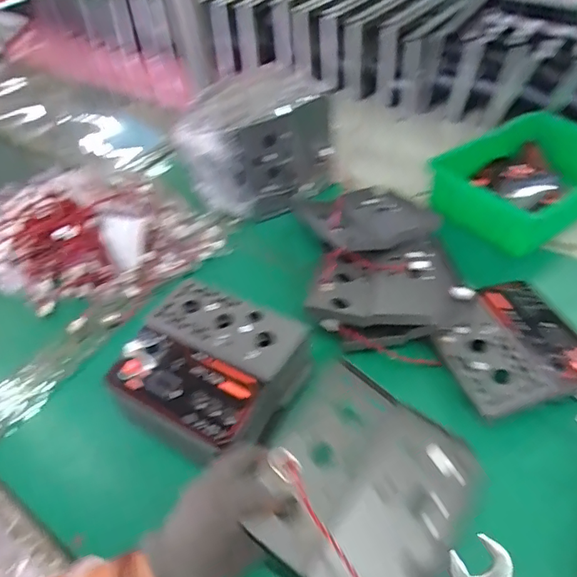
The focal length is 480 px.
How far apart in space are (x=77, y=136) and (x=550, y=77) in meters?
1.153

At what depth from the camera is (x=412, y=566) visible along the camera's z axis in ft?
1.193

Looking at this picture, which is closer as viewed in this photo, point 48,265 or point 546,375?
point 546,375

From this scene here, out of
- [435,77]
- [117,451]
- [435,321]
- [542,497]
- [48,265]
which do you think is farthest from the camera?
[435,77]

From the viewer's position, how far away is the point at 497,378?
0.473 meters

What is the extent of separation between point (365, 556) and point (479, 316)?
27.7 cm

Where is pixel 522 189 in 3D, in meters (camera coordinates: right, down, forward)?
(0.348, -0.148, 0.711)

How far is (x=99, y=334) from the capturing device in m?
0.594

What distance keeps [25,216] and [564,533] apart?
29.44 inches

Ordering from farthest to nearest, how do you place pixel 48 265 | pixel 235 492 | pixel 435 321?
pixel 48 265 > pixel 435 321 > pixel 235 492

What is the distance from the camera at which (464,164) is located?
0.718 meters

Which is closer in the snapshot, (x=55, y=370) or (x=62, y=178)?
(x=55, y=370)

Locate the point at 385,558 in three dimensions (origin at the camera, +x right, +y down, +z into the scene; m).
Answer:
(0.075, 0.207, 0.367)

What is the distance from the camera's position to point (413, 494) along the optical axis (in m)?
0.383

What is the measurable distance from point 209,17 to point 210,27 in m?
0.024

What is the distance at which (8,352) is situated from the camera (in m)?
0.627

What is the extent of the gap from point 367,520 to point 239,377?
16.2 cm

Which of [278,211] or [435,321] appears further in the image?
[278,211]

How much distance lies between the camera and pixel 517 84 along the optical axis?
2.549 ft

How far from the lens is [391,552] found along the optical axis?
368 mm

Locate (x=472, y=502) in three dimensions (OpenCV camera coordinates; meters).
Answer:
(0.149, 0.174, 0.387)

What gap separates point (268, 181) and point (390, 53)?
0.405 meters

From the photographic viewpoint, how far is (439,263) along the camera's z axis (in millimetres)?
576
